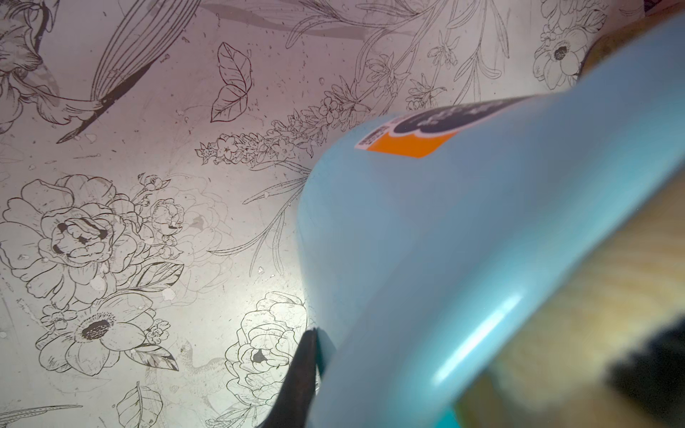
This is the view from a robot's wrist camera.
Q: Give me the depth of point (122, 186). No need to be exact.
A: Approx. 21 centimetres
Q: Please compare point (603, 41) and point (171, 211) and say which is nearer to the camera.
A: Point (171, 211)
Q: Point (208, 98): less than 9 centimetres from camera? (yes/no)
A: No
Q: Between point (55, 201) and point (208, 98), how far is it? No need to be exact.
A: Approx. 15 centimetres
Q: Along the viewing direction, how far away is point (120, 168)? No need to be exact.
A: Approx. 21 centimetres
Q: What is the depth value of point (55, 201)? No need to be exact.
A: Approx. 20 centimetres
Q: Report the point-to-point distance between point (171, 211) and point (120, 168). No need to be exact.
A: Approx. 5 centimetres
